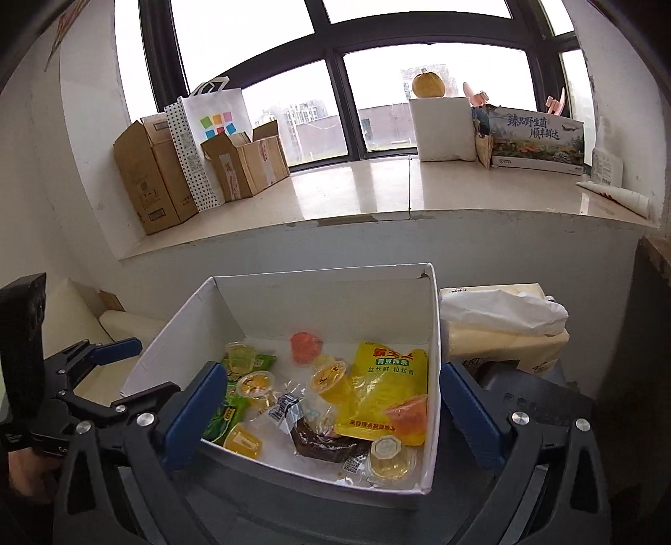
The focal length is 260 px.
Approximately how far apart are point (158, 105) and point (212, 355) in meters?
1.158

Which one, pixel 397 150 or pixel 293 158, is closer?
pixel 397 150

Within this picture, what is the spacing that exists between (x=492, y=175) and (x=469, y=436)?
53.4 centimetres

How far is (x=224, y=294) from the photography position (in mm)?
343

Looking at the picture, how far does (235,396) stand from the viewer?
27.9 cm

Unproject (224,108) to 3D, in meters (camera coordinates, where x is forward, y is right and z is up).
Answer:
(0.665, -0.364, 0.619)

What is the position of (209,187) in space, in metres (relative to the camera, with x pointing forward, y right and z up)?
(0.695, -0.377, 0.319)

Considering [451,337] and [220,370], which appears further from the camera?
[451,337]

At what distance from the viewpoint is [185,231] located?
0.591m

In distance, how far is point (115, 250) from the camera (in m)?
0.644

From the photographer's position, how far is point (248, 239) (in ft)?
1.445

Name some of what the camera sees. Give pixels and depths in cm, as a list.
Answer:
- windowsill (357, 188): 48.2 cm
- cartons (155, 176): 59.6 cm
- yellow pouch (382, 390): 24.4 cm

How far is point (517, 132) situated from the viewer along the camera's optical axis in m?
0.397

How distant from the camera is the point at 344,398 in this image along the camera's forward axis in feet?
0.823

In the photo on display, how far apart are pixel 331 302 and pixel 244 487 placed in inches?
9.15

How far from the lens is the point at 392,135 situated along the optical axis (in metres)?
0.741

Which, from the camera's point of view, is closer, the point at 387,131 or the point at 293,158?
the point at 387,131

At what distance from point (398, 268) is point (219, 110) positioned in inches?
32.79
